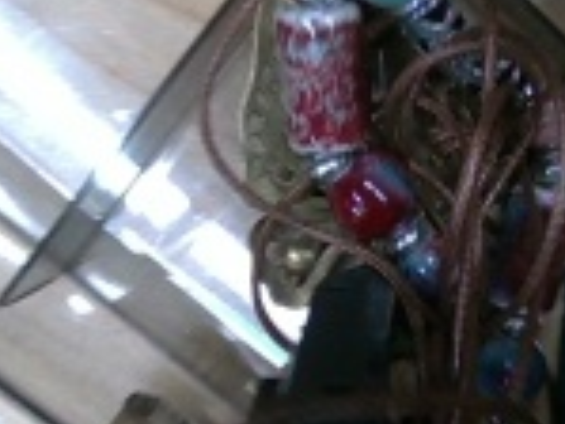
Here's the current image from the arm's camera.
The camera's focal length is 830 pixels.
The point at x=365, y=172 and the point at x=13, y=141: which one is nearer to the camera?
Answer:
the point at x=365, y=172
How far from the camera would you say the point at x=271, y=202 is?
Answer:
about 11.2 cm
Say the depth of the point at x=51, y=115.
Answer:
about 11.6 cm
Checking: how far is the point at x=271, y=202 from the point at x=365, y=172?
Answer:
about 2.5 cm
the depth at the point at x=17, y=338?
Answer:
about 12.2 cm
depth of the point at x=39, y=410
Answer:
about 12.3 cm
